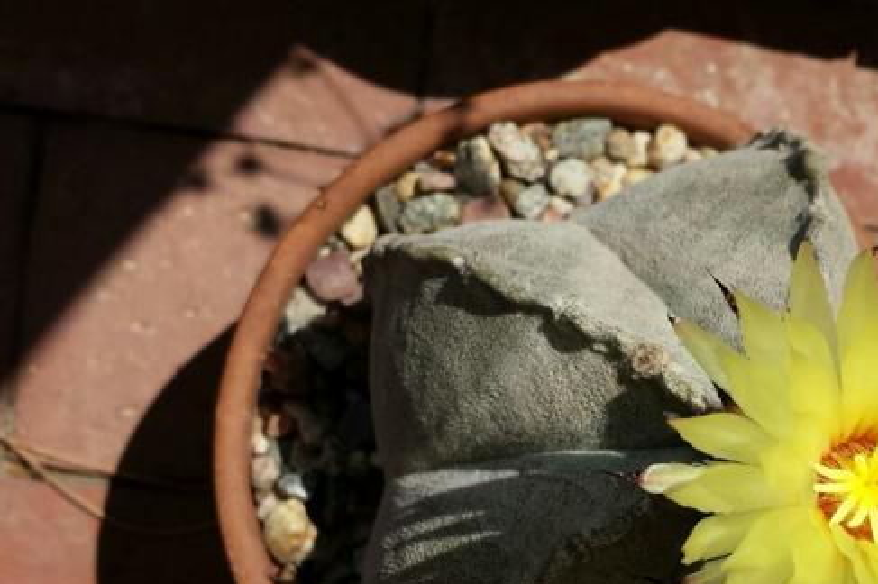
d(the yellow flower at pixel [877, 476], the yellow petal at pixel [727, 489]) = 0.9 inches
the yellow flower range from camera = 11.3 inches
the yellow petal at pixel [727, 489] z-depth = 10.9 inches
